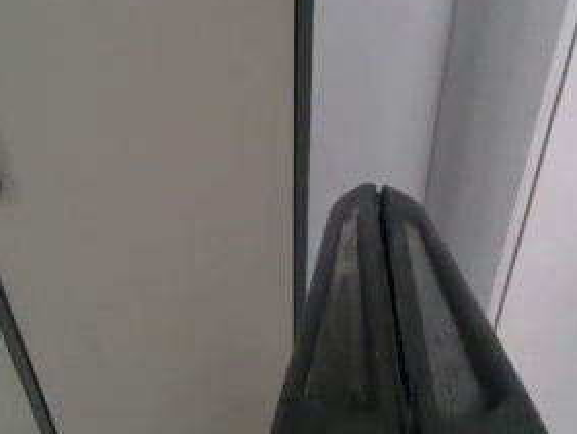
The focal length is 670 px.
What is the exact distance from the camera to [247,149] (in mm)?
441

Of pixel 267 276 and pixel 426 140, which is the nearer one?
pixel 267 276

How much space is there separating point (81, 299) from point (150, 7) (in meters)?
0.256

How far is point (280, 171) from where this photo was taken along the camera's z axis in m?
0.454

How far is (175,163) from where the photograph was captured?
17.75 inches

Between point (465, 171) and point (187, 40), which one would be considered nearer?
point (187, 40)

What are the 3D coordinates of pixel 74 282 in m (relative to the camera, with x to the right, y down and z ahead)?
(-0.164, 0.051, 0.527)

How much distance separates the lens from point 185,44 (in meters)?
0.395

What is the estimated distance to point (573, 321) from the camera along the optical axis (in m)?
0.550

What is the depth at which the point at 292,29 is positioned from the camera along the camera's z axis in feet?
1.270

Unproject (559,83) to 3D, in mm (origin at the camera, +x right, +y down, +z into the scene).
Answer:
(173, -85, 422)

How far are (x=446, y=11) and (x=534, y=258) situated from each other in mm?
268

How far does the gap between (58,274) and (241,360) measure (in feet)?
0.557

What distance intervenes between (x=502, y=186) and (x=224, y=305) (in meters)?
0.238

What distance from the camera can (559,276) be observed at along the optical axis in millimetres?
520

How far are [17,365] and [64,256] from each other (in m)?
0.145

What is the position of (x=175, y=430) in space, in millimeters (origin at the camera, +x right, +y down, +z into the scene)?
(-110, 209, 657)

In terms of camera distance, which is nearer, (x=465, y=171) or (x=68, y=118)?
(x=68, y=118)

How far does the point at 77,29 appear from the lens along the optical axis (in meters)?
0.392

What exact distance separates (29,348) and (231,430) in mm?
206

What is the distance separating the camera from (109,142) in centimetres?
44.3
